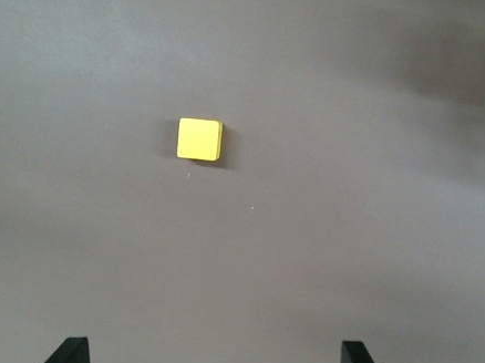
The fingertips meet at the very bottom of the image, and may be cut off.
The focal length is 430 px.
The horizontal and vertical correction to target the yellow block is 5 cm left and 9 cm up.
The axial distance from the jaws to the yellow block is 38 cm.
